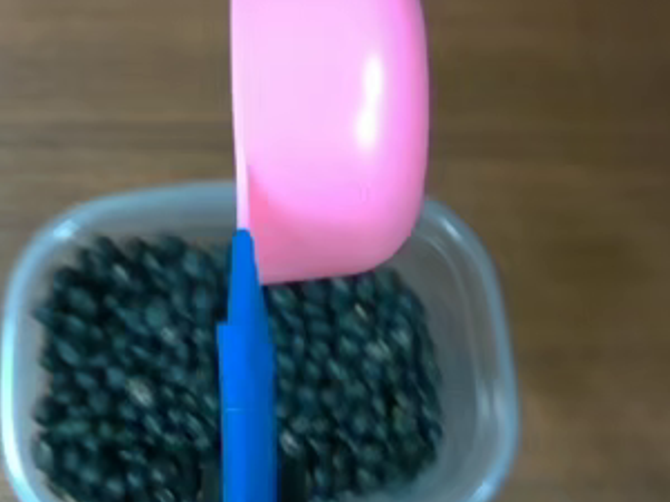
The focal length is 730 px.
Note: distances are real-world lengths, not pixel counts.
direct distance pixel x=606, y=230–pixel x=146, y=152 - 8 inches
pixel x=284, y=184 camera depth - 5 inches
pixel x=284, y=83 distance from viewpoint - 5 inches
pixel x=657, y=143 z-depth - 14 inches
distance from camera to pixel x=356, y=219 - 5 inches
closest to lens, pixel x=146, y=152 or pixel x=376, y=56 - pixel x=376, y=56
distance from camera to pixel x=606, y=230 - 13 inches
